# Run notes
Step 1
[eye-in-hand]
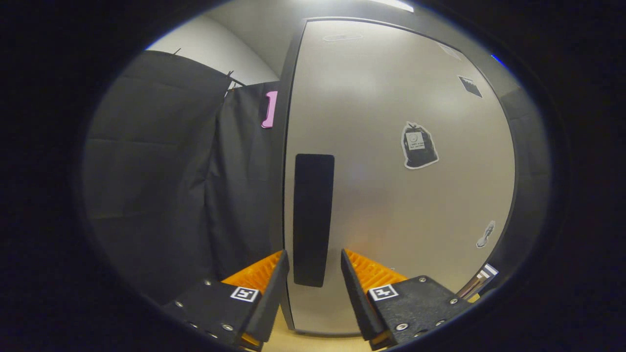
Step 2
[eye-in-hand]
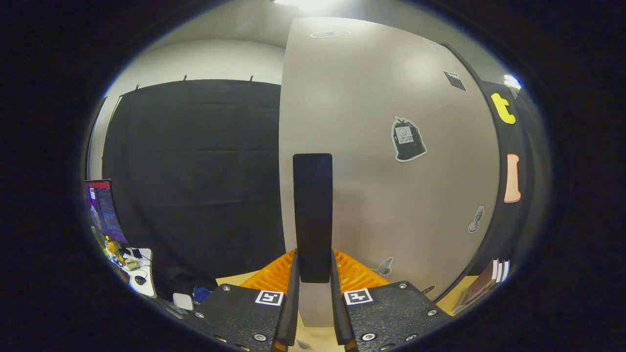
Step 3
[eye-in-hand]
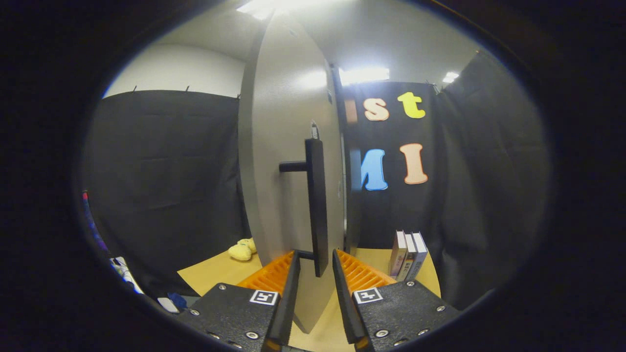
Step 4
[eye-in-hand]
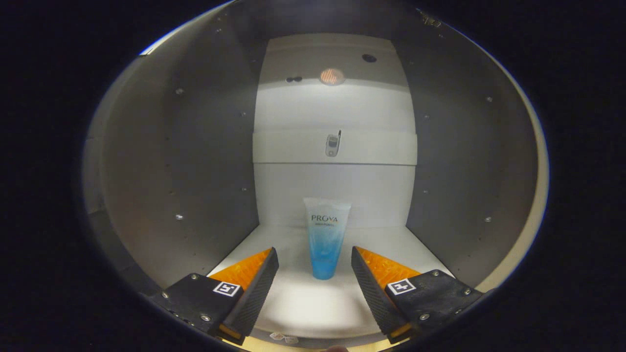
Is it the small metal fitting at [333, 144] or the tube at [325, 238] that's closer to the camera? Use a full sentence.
Checking the small metal fitting at [333, 144] against the tube at [325, 238], the one with less depth is the tube.
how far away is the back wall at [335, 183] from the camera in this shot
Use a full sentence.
The back wall at [335, 183] has a depth from the camera of 307 mm.
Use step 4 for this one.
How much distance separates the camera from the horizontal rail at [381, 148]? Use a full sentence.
In camera coordinates, the horizontal rail at [381, 148] has a depth of 284 mm.
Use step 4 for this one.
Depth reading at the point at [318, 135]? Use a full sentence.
From the lens, the point at [318, 135] is about 293 mm away.
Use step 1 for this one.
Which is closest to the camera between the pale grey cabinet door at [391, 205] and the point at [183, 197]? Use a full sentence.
Between the point at [183, 197] and the pale grey cabinet door at [391, 205], the nearer to the camera turns out to be the pale grey cabinet door at [391, 205].
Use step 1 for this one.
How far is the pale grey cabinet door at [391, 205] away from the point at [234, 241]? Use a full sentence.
Between the pale grey cabinet door at [391, 205] and the point at [234, 241], the distance is 937 mm.
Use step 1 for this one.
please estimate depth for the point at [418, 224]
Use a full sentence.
The distance from the camera to the point at [418, 224] is 130 mm.
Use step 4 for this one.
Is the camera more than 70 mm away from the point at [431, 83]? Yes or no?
Yes
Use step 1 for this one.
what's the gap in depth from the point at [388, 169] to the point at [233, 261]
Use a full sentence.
Measured from the camera, the point at [233, 261] sits behind the point at [388, 169] by 638 mm.
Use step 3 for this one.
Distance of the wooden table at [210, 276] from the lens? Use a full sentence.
The distance from the camera to the wooden table at [210, 276] comes out to 520 mm.
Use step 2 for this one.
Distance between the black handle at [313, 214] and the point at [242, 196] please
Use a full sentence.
distance from the black handle at [313, 214] to the point at [242, 196] is roughly 972 mm
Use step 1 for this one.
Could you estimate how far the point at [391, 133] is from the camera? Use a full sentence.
The depth of the point at [391, 133] is 131 mm.
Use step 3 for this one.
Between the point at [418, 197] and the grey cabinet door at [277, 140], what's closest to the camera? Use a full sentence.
Between the point at [418, 197] and the grey cabinet door at [277, 140], the one more in the foreground is the grey cabinet door at [277, 140].
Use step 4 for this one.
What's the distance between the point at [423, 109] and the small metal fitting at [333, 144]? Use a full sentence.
The distance separating the point at [423, 109] and the small metal fitting at [333, 144] is roughly 202 mm.
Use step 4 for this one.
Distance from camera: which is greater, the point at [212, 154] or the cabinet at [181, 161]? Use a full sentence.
Between the point at [212, 154] and the cabinet at [181, 161], the greater distance from the camera belongs to the point at [212, 154].
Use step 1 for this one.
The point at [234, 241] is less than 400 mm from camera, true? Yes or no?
No
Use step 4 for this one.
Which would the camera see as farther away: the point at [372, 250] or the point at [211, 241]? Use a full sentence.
Comparing the point at [211, 241] and the point at [372, 250], the more distant object is the point at [372, 250].
